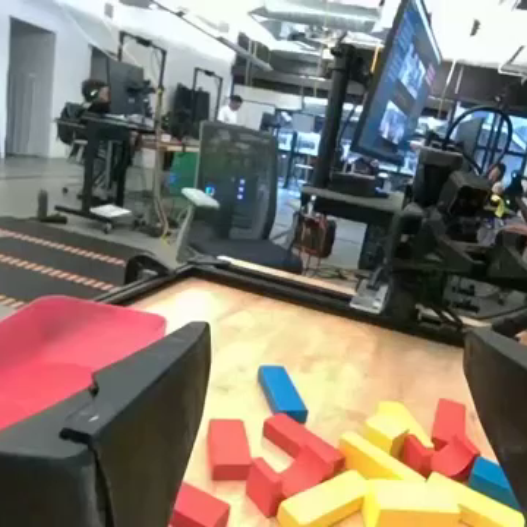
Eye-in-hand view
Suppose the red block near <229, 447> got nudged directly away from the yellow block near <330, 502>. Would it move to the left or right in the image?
left
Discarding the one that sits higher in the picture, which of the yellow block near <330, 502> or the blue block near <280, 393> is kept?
the yellow block
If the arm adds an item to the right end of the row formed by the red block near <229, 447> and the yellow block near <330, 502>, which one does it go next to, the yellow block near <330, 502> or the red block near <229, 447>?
the yellow block
